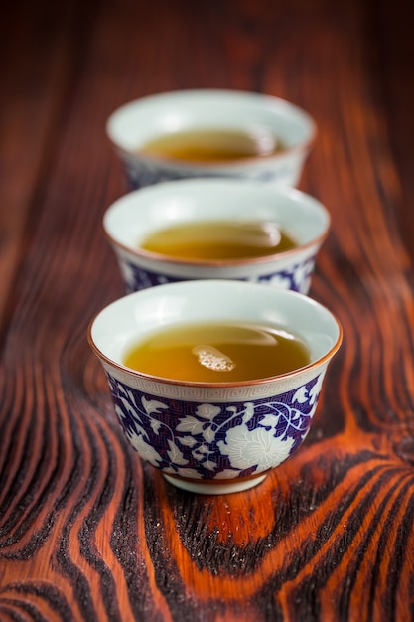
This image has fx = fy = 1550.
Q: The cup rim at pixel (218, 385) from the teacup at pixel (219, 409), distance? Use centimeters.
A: 1.0 cm.
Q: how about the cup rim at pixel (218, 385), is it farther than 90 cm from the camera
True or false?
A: False.
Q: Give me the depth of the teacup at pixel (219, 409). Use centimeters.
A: 45.4 cm.
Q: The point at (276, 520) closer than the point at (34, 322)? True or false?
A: True.
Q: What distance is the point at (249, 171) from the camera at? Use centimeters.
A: 62.9 cm.
